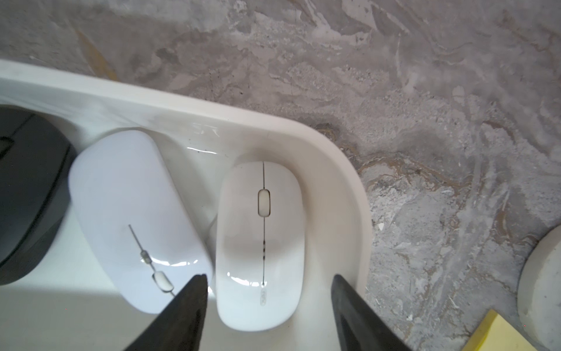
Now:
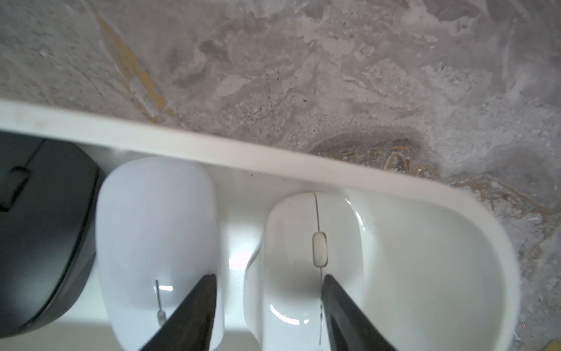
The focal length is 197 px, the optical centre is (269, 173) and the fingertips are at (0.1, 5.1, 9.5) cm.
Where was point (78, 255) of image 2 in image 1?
[45, 213]
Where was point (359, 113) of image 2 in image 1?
[286, 103]
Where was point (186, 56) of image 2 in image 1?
[145, 59]
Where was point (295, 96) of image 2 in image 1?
[233, 89]
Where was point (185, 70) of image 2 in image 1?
[144, 70]
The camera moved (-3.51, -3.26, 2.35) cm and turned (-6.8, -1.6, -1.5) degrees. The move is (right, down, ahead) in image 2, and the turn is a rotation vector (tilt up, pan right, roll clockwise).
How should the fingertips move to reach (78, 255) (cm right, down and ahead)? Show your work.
In image 1: (45, 213)
Lens distortion: small
Corrected for the turn = (45, 213) rotated by (6.8, 1.6, 1.5) degrees = (60, 183)
Shift in y = 183 − 255 = -72 px
Pixels from centre = 183 − 173 = 10 px
Depth = (focal length × move down − pixels from centre × move ahead) ÷ shift = (197 × (-3.26) − 10 × 2.35) ÷ (-72) = (-642.22 − 23.5) ÷ (-72) = -665.72 ÷ (-72) = 9.2 cm
Right of the camera ≈ -9.0 cm
Down from the camera ≈ 3.6 cm
From the fingertips = (right, down, depth) − fingertips = (-9.0, 3.6, 9.2) − (0.1, 5.1, 9.5) = (-9.1, -1.5, -0.3) cm
Between the fingers? no
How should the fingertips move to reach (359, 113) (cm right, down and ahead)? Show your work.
In image 1: (286, 103)
Lens distortion: small
Corrected for the turn = (286, 103) rotated by (6.8, 1.6, 1.5) degrees = (295, 76)
Shift in x = 295 − 359 = -64 px
Pixels from centre = 295 − 269 = 26 px
Depth = (focal length × move right − pixels from centre × move ahead) ÷ shift = (197 × (-3.51) − 26 × 2.35) ÷ (-64) = (-691.47 − 61.1) ÷ (-64) = -752.57 ÷ (-64) = 11.8 cm
Right of the camera ≈ 5.4 cm
Down from the camera ≈ -3.3 cm
From the fingertips = (right, down, depth) − fingertips = (5.4, -3.3, 11.8) − (0.1, 5.1, 9.5) = (5.3, -8.4, 2.3) cm
Between the fingers? no
